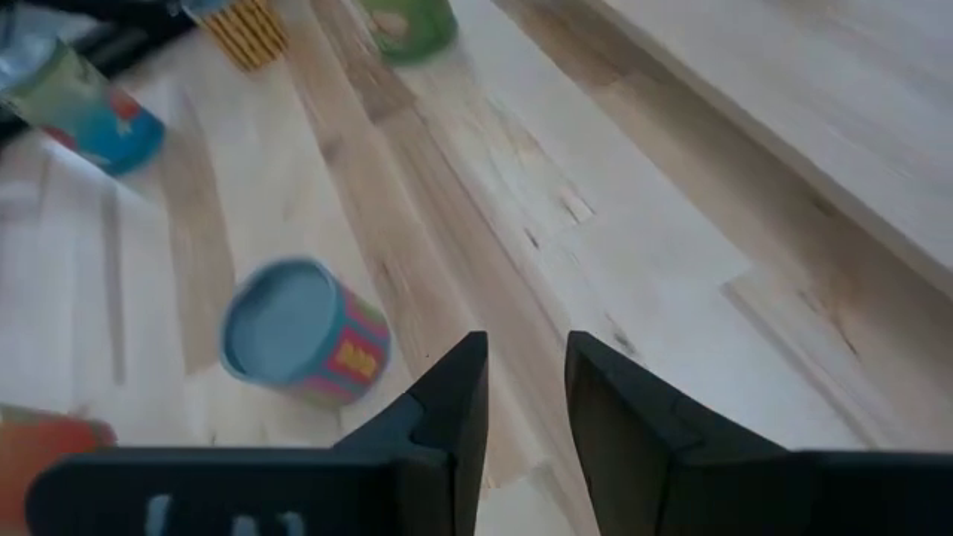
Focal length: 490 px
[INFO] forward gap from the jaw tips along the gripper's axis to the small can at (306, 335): 10.6 centimetres
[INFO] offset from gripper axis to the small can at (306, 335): left by 9.3 centimetres, down by 5.1 centimetres
